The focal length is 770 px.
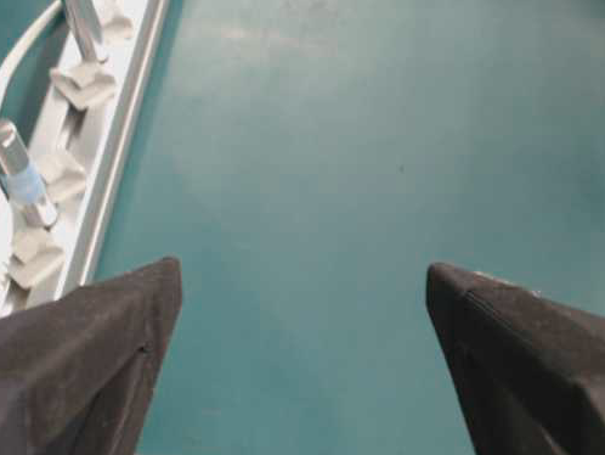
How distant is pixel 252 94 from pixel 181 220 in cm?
7.2

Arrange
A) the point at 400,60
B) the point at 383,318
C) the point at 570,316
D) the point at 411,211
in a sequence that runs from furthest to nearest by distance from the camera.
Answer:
the point at 400,60 > the point at 411,211 > the point at 383,318 > the point at 570,316

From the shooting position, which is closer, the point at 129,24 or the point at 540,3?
the point at 129,24

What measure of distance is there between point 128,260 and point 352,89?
0.128 meters

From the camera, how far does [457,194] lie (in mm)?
326

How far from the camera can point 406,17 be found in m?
0.376

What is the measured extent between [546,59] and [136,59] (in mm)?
187

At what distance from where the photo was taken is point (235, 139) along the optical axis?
0.337 metres

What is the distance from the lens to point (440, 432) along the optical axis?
27.4 cm

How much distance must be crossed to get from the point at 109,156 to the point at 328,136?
94mm

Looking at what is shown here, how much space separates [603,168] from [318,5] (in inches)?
6.02

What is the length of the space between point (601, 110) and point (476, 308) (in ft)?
0.830

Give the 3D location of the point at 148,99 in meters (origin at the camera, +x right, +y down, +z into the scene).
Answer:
(-0.069, -0.057, 0.347)

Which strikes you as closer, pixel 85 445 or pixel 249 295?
pixel 85 445

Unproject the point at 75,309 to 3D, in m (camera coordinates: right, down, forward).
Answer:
(-0.038, 0.014, 0.128)

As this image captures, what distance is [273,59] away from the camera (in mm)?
361

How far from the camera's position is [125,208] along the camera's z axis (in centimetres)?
31.8

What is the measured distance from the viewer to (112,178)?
31.2cm

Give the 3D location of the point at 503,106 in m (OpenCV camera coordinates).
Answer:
(0.090, -0.054, 0.350)

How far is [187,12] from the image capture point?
37.3cm

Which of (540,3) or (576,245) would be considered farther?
(540,3)

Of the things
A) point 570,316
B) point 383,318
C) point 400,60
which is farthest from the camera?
point 400,60

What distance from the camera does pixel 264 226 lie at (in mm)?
316
